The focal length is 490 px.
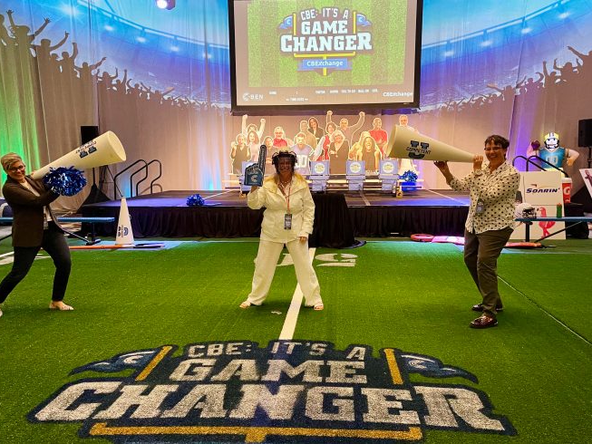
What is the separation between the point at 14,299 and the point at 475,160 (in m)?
5.08

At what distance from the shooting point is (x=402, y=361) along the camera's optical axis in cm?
363

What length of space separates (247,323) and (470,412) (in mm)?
2276

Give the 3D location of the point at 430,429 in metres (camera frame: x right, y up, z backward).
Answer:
(0.74, -1.15, -2.70)

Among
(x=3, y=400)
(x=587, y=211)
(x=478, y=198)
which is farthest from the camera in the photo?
(x=587, y=211)

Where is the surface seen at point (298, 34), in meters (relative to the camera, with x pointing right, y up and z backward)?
(0.08, 5.65, -14.67)

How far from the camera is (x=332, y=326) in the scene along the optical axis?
4479mm

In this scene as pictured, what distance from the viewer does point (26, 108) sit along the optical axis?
14.0m

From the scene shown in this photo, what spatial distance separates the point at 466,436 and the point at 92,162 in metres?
3.92

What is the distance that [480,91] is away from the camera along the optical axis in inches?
596

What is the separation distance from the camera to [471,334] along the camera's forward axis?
4252 millimetres

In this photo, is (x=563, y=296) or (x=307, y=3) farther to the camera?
(x=307, y=3)

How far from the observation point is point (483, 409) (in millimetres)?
2925

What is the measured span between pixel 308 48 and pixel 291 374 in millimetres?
12899

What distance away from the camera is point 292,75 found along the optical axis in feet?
48.5

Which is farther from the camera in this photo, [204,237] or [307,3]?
[307,3]

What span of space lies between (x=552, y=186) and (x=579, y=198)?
207 inches

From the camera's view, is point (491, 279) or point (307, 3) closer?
point (491, 279)

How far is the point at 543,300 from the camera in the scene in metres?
5.39

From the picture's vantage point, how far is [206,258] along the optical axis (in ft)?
26.0

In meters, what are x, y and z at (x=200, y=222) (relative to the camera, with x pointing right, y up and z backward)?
(-2.02, -0.01, -10.28)

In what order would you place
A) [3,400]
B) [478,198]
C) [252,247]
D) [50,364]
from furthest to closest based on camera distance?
[252,247] > [478,198] > [50,364] > [3,400]

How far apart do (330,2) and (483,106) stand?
224 inches
